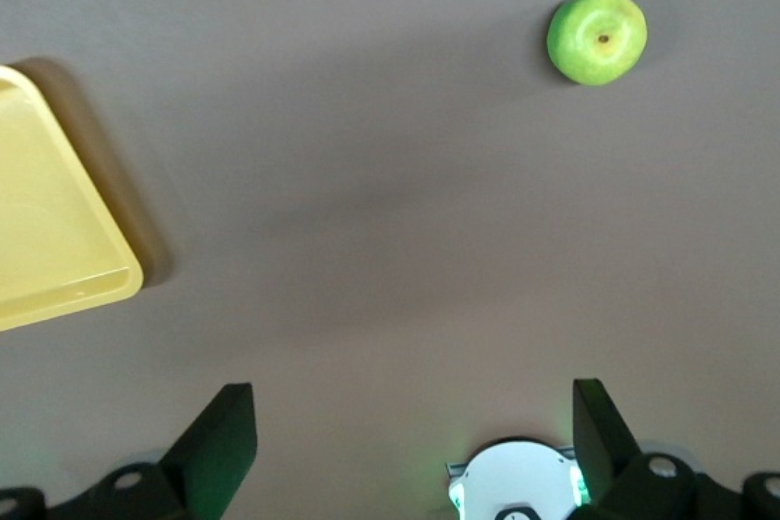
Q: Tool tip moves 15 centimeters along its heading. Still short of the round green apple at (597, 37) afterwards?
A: yep
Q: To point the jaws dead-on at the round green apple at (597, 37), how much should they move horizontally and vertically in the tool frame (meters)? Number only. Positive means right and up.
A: [+0.133, +0.154]
